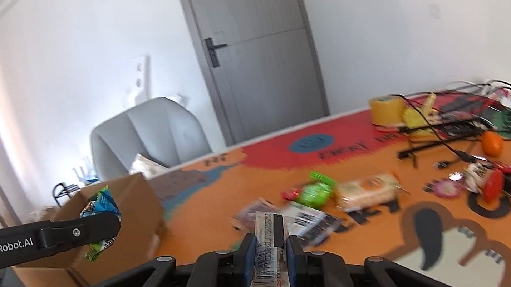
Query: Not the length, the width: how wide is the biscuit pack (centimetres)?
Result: 3.8 centimeters
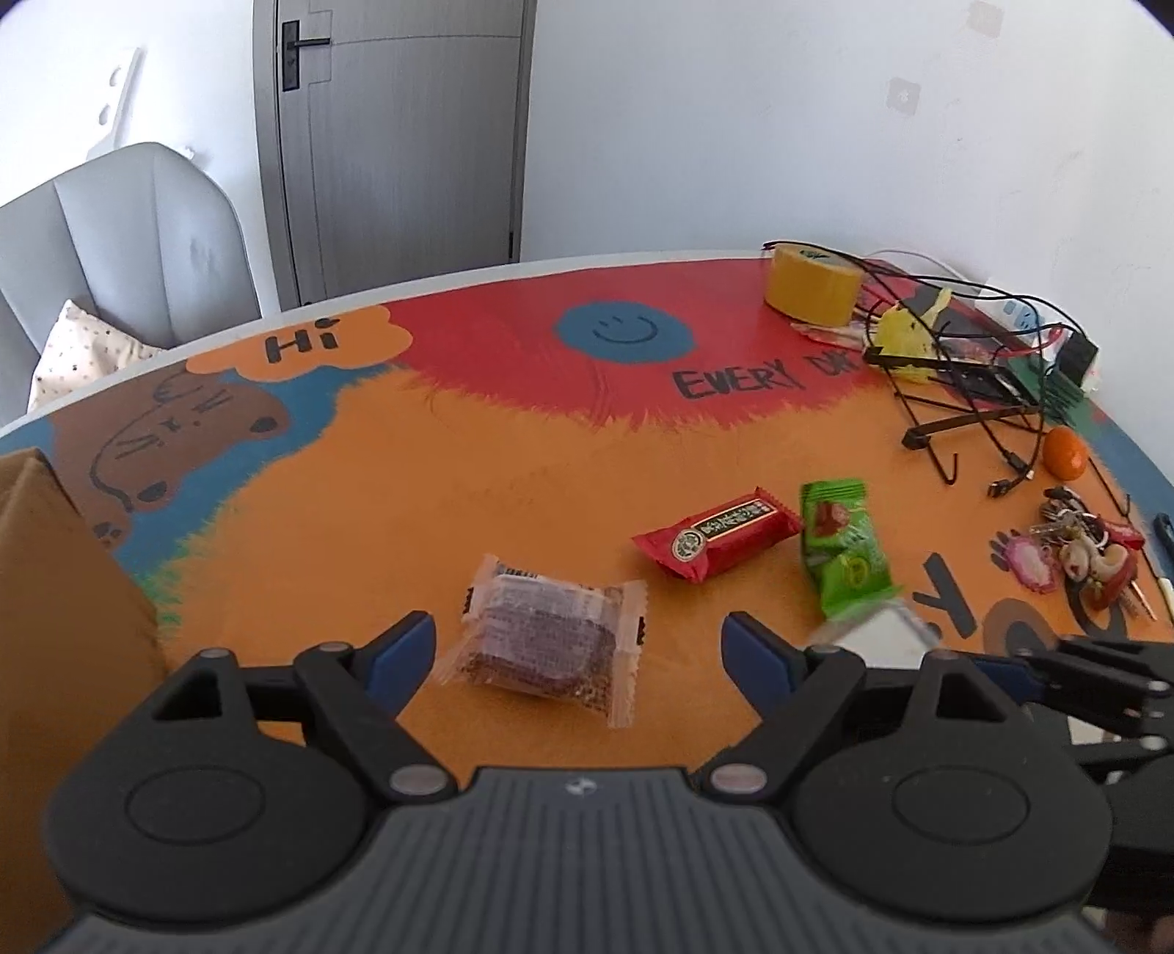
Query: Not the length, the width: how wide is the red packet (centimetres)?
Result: 2.6 centimeters
